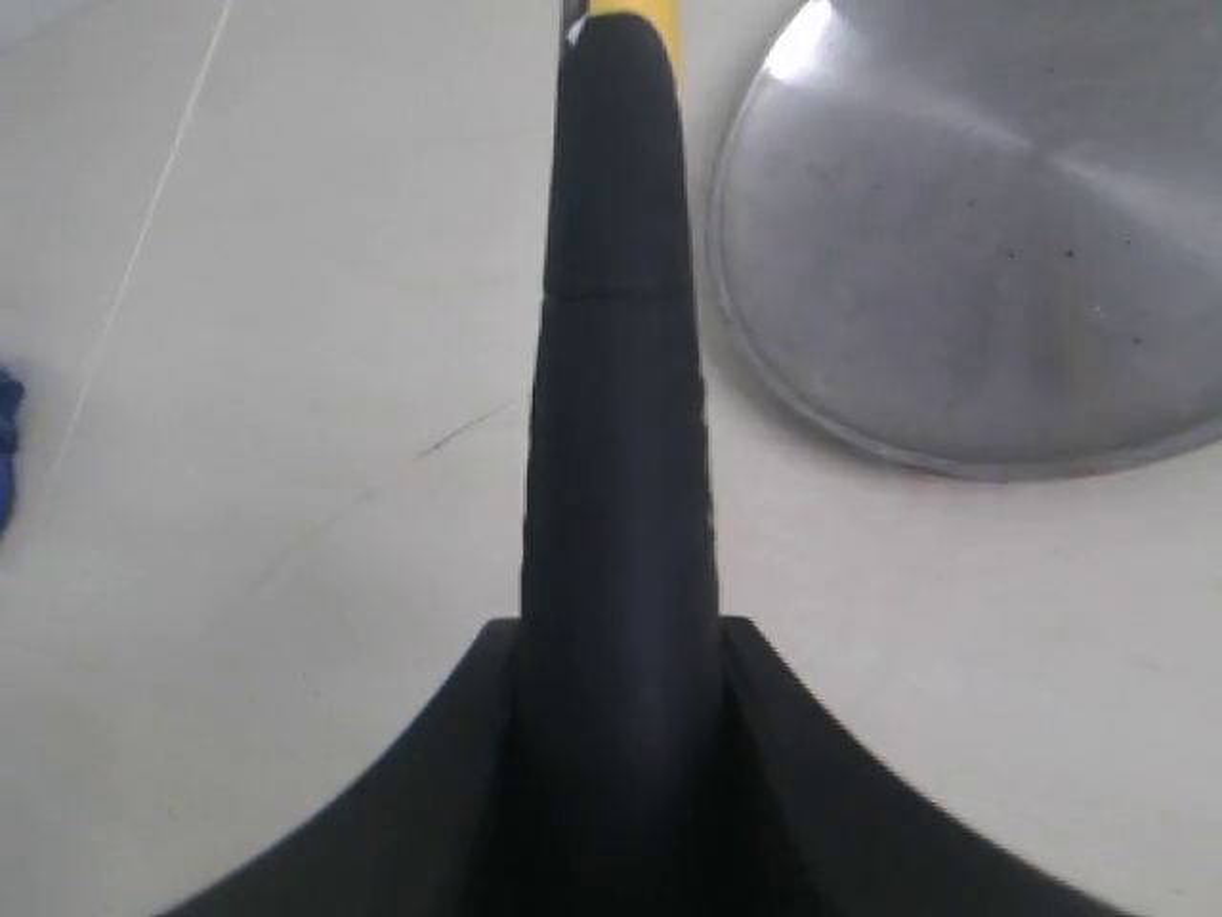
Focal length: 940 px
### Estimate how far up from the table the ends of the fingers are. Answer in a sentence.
The fingertips are 0.157 m off the table.

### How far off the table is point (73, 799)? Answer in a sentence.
Point (73, 799) is 0.000 m above the table.

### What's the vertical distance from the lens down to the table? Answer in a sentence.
The camera is 0.257 m above the table.

